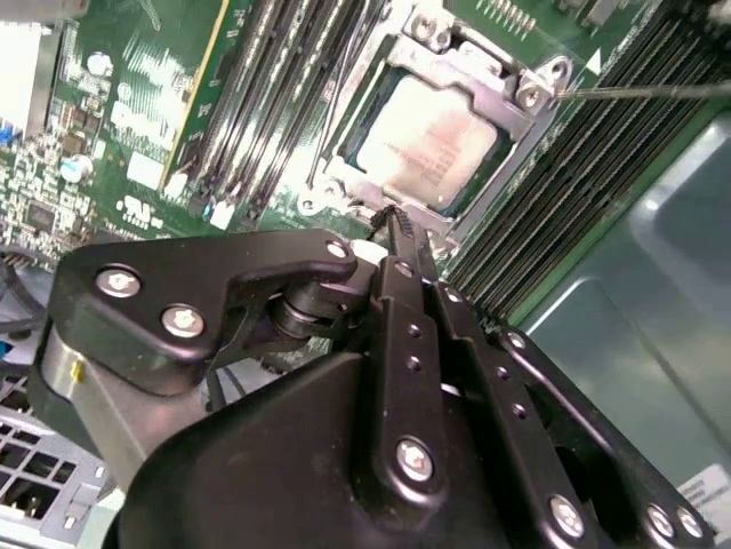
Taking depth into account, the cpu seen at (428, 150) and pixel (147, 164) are 0.117 m apart.
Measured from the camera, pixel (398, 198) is 0.187 m away.
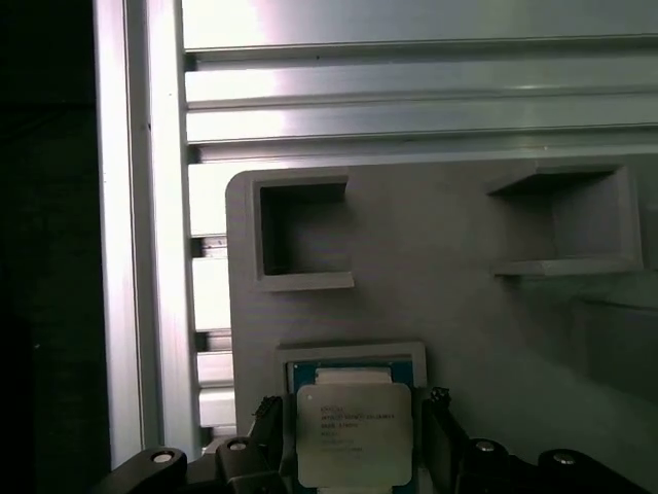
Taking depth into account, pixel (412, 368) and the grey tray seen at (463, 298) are 0.037 m apart.
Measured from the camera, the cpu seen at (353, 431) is 0.149 m away.
